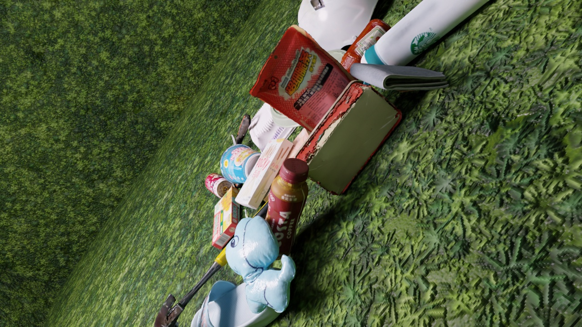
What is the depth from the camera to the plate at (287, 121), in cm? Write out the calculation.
Edge pixels: (273, 122), (345, 52)
Physical span parallel to the image plane: about 22.1 cm
Apparent span = sqrt((345 - 273)^2 + (122 - 52)^2) = 100 px
Focal length: about 420 px
Distance = focal length * physical span / apparent span = 420 * 22.1 / 100 = 92.8 cm
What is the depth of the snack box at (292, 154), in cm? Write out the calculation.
Edge pixels: (308, 130), (263, 199)
Physical span parallel to the image plane: about 16.8 cm
Apparent span = sqrt((308 - 263)^2 + (199 - 130)^2) = 82 px
Distance = focal length * physical span / apparent span = 420 * 16.8 / 82 = 86.0 cm
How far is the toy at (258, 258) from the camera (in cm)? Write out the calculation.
Edge pixels: (240, 219), (284, 310)
Physical span parallel to the image plane: about 14.9 cm
Apparent span = sqrt((284 - 240)^2 + (310 - 219)^2) = 101 px
Distance = focal length * physical span / apparent span = 420 * 14.9 / 101 = 62.0 cm
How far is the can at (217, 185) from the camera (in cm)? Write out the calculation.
Edge pixels: (206, 176), (227, 191)
Physical span parallel to the image plane: about 6.7 cm
Apparent span = sqrt((227 - 206)^2 + (191 - 176)^2) = 26 px
Distance = focal length * physical span / apparent span = 420 * 6.7 / 26 = 108.2 cm
